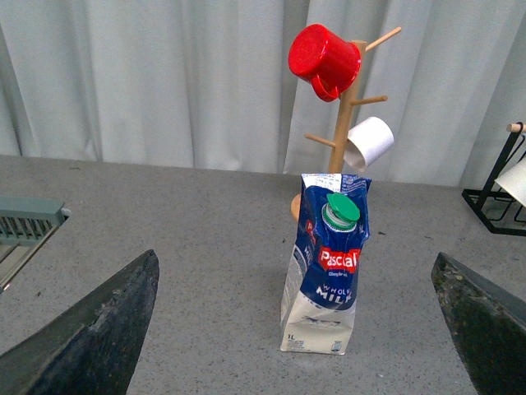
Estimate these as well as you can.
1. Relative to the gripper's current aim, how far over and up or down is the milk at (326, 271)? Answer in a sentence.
Lining up the fingers on the milk at (326, 271) means moving them 4.4 centimetres to the right and 12.2 centimetres down.
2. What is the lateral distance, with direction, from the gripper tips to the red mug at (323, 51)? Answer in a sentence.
The off-center distance of the red mug at (323, 51) from the gripper centerline is 6.3 centimetres to the right.
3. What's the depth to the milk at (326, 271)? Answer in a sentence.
As far as I can tell, the milk at (326, 271) is 27.8 centimetres from the camera.
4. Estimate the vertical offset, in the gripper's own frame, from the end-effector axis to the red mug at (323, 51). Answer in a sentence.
In the wrist camera image, the vertical offset of the red mug at (323, 51) from the gripper's pointing line is 2.8 centimetres up.
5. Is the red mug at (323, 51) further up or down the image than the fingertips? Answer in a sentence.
In the image, the red mug at (323, 51) appears further up.
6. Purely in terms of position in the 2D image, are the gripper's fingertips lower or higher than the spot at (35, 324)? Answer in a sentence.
In the 2D image, the gripper's fingertips appear higher than the spot at (35, 324).
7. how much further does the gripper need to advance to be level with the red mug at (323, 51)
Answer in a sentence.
The axial distance from the jaws to the red mug at (323, 51) is 34.7 centimetres.
